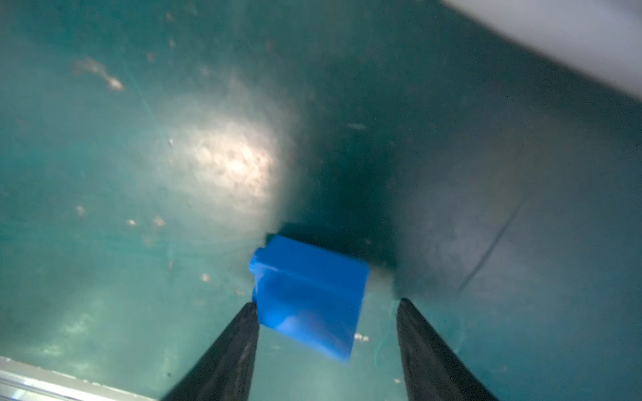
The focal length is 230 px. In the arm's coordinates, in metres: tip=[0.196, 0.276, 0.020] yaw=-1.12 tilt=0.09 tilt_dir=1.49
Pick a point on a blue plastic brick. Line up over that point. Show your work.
Blue plastic brick: at (308, 281)
Going straight down, the gripper lands at: (318, 316)
Error right in the image ~ -0.003 m
Error up in the image ~ 0.025 m
Image right, in the arm's axes = (cos(yaw), sin(yaw)) = (cos(-1.12), sin(-1.12)) = (0.436, -0.900)
Image up, in the arm's axes = (-sin(yaw), cos(yaw)) = (0.900, 0.436)
Move = error right * image right + error up * image up = -0.003 * (0.436, -0.900) + 0.025 * (0.900, 0.436) = (0.021, 0.014) m
Goal = tip + move = (0.196, 0.276) + (0.021, 0.014) = (0.217, 0.290) m
Length of the move = sqrt(0.021**2 + 0.014**2) = 0.025 m
Lined up before the move (within 0.02 m)? 0.025 >= 0.02, so no
